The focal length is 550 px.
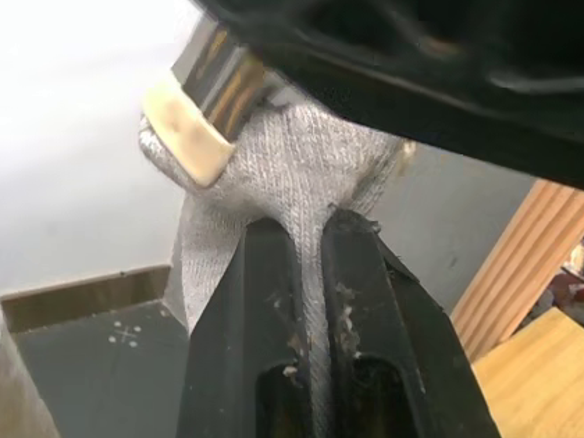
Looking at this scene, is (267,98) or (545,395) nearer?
(267,98)

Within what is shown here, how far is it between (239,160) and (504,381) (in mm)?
352

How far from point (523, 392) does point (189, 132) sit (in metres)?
0.36

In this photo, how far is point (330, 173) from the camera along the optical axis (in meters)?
0.09

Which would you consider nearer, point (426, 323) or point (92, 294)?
point (426, 323)

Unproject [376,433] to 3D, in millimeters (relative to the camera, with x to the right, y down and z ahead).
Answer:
(9, 24, 64)

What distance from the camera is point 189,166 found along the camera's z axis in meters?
0.09

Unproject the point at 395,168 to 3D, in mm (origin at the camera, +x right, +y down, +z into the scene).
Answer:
(18, -9, 97)

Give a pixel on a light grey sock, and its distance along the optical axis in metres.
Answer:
[277, 163], 0.089 metres

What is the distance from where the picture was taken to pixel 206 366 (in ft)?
0.22

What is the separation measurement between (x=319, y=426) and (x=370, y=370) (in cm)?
1.0

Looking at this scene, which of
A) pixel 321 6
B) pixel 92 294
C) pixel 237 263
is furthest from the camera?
pixel 92 294

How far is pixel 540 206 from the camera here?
0.39 meters

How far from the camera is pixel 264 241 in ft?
0.27

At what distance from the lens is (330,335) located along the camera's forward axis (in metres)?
0.07

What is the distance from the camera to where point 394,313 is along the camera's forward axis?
69 mm

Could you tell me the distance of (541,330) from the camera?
45.3 centimetres

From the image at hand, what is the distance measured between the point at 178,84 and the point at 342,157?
0.099ft
